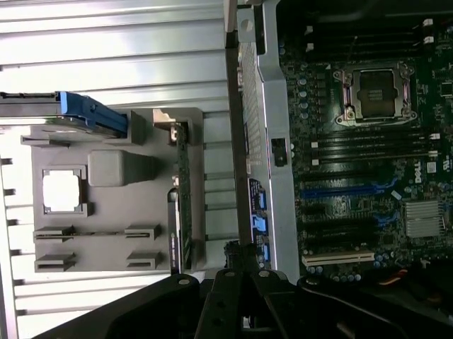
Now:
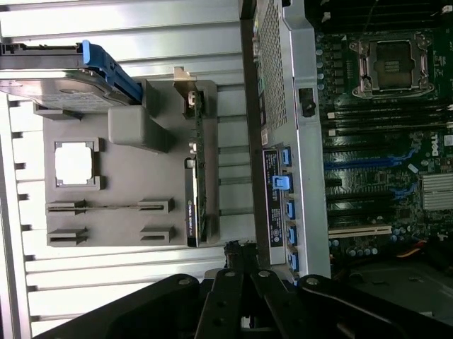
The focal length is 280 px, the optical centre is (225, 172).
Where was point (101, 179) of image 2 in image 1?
[88, 205]
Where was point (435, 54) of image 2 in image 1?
[418, 83]
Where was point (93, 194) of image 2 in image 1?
[81, 220]
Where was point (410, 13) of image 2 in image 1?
[393, 42]
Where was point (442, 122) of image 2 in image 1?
[424, 150]
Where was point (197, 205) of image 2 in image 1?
[180, 237]
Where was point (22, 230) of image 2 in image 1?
[11, 255]
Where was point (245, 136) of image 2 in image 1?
[231, 163]
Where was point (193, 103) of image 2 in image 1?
[175, 138]
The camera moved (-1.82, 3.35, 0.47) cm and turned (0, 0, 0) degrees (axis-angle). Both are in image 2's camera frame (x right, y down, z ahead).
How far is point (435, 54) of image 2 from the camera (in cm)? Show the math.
Match in image 1: (418, 83)
Lens distortion: small
With the camera's turn undone = (418, 83) rotated by (0, 0, 0) degrees = (418, 83)
Parallax in y = 83 − 54 = 29 px
Pixels from centre = 83 − 172 = -89 px
Depth = (focal length × move down − pixels from centre × move ahead) / parallax = (280 × 3.35 − (-89) × 0.47) / 29 = (938 − (-41.83)) / 29 = 979.83 / 29 = 33.8 cm
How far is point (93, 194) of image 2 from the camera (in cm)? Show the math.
Match in image 1: (81, 220)
Lens distortion: small
With the camera's turn undone = (81, 220) rotated by (0, 0, 0) degrees = (81, 220)
Parallax in y = 220 − 194 = 26 px
Pixels from centre = 220 − 172 = 48 px
Depth = (focal length × move down − pixels from centre × move ahead) / parallax = (280 × 3.35 − 48 × 0.47) / 26 = (938 − 22.56) / 26 = 915.44 / 26 = 35.2 cm
